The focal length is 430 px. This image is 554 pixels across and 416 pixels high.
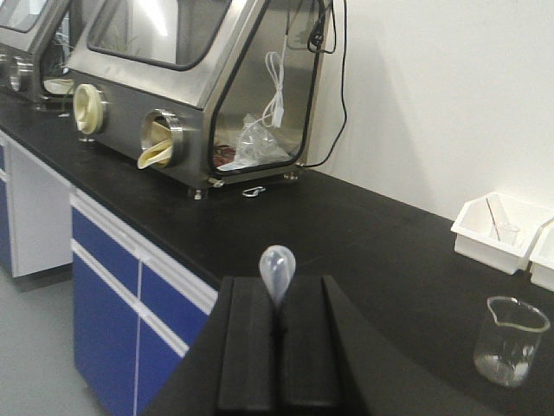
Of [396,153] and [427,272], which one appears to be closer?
[427,272]

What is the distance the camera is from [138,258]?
0.980 meters

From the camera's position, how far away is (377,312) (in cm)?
71.5

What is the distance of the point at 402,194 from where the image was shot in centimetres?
129.8

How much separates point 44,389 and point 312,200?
3.581 feet

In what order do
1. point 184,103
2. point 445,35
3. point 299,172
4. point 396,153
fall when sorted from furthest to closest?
point 299,172, point 396,153, point 445,35, point 184,103

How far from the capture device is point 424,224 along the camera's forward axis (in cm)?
113.8

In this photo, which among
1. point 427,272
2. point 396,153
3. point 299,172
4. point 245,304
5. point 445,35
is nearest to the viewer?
point 245,304

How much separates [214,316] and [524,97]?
3.754 feet

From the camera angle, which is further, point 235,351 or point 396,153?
point 396,153

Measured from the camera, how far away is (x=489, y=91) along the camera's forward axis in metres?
1.084

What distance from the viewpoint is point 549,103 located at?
1.001 meters

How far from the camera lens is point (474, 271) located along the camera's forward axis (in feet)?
2.996

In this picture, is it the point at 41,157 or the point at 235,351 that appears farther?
the point at 41,157

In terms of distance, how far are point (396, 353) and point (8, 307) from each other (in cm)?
211.0

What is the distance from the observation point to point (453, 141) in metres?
1.167

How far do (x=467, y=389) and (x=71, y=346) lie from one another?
1.507 meters

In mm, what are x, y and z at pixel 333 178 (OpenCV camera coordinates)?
(193, -57, 1451)

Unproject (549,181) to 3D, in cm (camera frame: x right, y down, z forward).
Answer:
(64.9, -3.2, 102.8)

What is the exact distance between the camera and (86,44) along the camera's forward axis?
1337 millimetres

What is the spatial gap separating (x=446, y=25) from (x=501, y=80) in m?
0.207

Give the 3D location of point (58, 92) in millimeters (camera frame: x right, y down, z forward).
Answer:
(-964, -454, 1905)

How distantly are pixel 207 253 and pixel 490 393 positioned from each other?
514 mm
